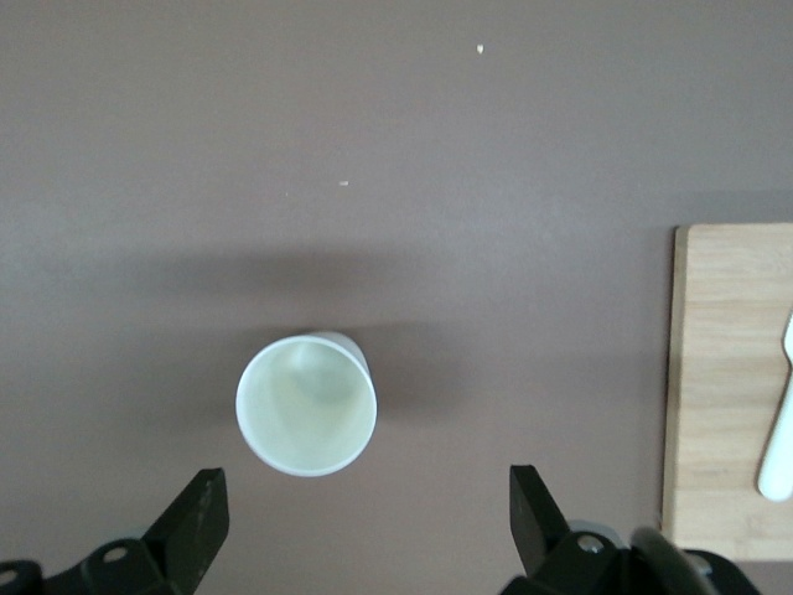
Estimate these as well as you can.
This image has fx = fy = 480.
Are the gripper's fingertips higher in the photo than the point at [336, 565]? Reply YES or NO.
YES.
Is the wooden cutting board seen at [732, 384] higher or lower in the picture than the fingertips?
Higher.
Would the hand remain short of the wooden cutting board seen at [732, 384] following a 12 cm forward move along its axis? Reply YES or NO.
YES.
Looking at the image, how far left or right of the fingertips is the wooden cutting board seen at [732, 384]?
24.0 cm to the right.
